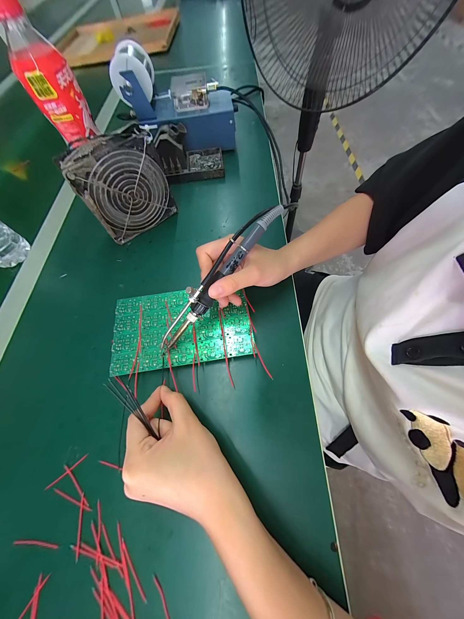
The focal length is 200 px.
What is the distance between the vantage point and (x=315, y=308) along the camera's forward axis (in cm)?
43.1

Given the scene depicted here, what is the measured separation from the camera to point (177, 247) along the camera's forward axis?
0.34m

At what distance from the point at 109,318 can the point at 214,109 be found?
0.42 metres

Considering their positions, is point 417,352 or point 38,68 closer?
point 417,352

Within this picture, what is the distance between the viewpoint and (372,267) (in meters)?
0.31

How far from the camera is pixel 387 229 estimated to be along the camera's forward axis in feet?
0.88

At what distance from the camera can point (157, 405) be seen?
20.2cm

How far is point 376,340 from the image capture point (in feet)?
0.73

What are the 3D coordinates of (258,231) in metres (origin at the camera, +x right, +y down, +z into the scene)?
(0.028, -0.083, 0.216)

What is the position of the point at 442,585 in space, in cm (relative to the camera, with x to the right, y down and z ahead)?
(68.7, 89.8, 66.8)

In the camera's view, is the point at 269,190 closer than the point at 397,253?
No

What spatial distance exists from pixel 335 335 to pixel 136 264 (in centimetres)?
35.4

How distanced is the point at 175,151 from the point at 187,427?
0.43 m

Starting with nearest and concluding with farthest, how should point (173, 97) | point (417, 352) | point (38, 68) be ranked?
point (417, 352) < point (38, 68) < point (173, 97)

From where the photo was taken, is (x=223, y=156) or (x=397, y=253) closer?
(x=397, y=253)

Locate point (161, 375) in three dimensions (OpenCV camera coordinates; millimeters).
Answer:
(-86, 81, 250)

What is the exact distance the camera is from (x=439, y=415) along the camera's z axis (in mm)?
157

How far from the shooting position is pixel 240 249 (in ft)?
0.72

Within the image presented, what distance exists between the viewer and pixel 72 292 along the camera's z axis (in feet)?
1.03

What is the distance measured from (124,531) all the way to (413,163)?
0.47 metres

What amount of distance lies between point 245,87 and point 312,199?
1073 mm

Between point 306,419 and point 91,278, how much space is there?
0.36 metres

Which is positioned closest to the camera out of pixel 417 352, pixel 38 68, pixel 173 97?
pixel 417 352
